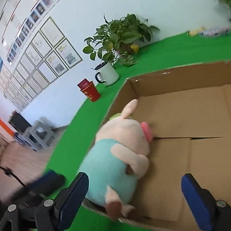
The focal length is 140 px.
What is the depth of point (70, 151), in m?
0.439
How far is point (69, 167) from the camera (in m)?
0.390
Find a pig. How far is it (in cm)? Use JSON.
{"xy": [115, 160], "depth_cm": 19.7}
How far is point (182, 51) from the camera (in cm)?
54.1
